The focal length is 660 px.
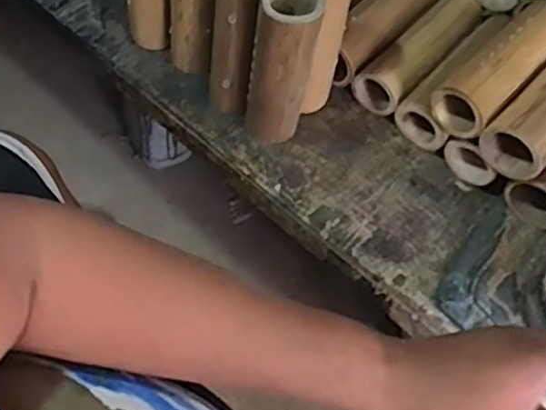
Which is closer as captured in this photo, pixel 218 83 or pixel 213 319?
pixel 213 319

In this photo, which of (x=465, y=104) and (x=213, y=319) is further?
(x=465, y=104)

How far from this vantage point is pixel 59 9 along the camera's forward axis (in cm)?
72.4

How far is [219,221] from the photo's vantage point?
1.200 metres

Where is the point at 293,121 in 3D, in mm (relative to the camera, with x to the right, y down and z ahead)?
(20, -84, 651)

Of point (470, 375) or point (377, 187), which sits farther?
point (377, 187)

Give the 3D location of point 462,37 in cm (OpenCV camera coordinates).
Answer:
(20.7, -18.5, 72.0)

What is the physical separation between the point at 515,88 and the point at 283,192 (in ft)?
0.771

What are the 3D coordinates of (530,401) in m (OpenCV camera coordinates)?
(0.139, 0.104, 0.396)

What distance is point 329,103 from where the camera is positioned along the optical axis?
0.692 metres

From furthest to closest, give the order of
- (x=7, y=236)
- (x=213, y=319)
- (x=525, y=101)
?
(x=525, y=101)
(x=213, y=319)
(x=7, y=236)

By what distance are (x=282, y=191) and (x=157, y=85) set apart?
0.179 m

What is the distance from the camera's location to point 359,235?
625 mm

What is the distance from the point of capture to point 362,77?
2.221ft

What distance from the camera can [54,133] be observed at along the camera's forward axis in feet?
4.186

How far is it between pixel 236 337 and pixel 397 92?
0.353 metres

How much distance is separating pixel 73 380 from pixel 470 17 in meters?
0.559

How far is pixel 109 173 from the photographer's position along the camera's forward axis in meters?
1.234

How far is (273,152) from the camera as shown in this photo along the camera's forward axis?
0.664m

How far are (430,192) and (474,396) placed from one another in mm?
293

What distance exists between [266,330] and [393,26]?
0.421m

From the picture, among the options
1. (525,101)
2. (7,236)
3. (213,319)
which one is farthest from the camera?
(525,101)

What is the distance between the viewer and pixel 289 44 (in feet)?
1.749
